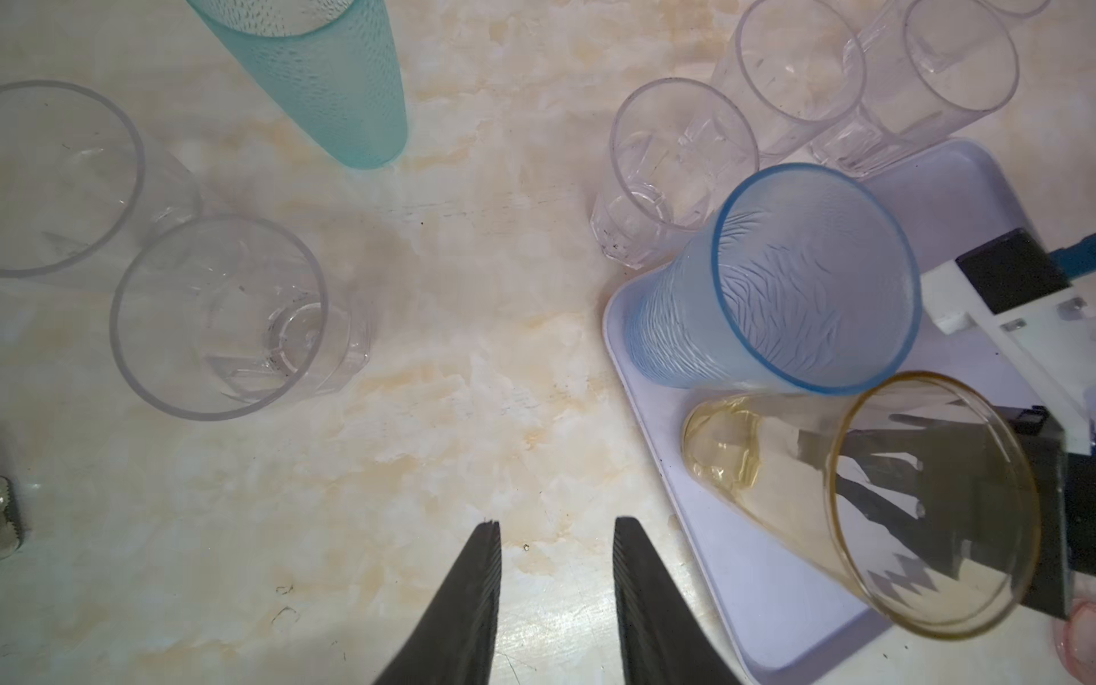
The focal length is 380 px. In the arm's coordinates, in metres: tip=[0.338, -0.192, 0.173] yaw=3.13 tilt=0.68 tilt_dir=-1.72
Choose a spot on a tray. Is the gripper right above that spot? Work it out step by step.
Tray: at (797, 624)
Spot straight below the gripper: (523, 462)
Offset right in the picture: about 0.184 m
Offset up in the picture: about -0.101 m
Picture right, in the arm's axes = (cos(yaw), sin(yaw)) = (cos(3.13), sin(3.13)) = (-1.000, 0.012)
Picture up, in the arm's axes = (-sin(yaw), cos(yaw)) = (-0.012, -1.000)
Move = offset right * picture right + offset up * picture up = 0.184 * (-1.000, 0.012) + (-0.101) * (-0.012, -1.000) = (-0.183, 0.103) m
Goal = tip + move = (0.338, -0.192) + (-0.183, 0.103) = (0.155, -0.089) m
Length of the move = sqrt((-0.183)^2 + 0.103^2) = 0.210 m
Lined up (within 0.02 m)? 0.210 >= 0.02, so no
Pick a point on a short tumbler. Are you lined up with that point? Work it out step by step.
Short tumbler: at (184, 348)
Spot straight below the gripper: (523, 462)
Offset right in the picture: about -0.165 m
Offset up in the picture: about 0.059 m
Picture right, in the arm's axes = (cos(yaw), sin(yaw)) = (cos(3.13), sin(3.13)) = (-1.000, 0.012)
Picture up, in the arm's axes = (-sin(yaw), cos(yaw)) = (-0.012, -1.000)
Move = offset right * picture right + offset up * picture up = -0.165 * (-1.000, 0.012) + 0.059 * (-0.012, -1.000) = (0.164, -0.061) m
Goal = tip + move = (0.338, -0.192) + (0.164, -0.061) = (0.502, -0.253) m
Length of the move = sqrt(0.164^2 + (-0.061)^2) = 0.175 m
Lined up (within 0.02 m)? 0.175 >= 0.02, so no
